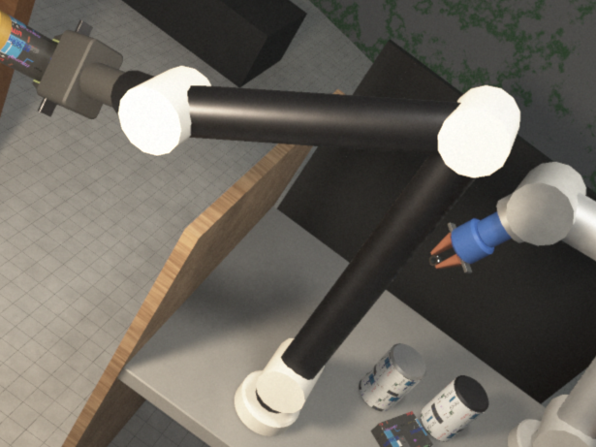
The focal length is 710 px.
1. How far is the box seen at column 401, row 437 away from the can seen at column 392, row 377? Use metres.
0.10 meters
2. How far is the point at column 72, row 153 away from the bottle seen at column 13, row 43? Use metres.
1.66 meters
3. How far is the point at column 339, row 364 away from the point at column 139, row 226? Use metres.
1.32 meters
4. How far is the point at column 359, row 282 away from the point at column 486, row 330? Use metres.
1.03 meters
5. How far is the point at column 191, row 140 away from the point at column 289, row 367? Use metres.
2.00 meters
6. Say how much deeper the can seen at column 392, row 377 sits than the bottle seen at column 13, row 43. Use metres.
0.28 meters
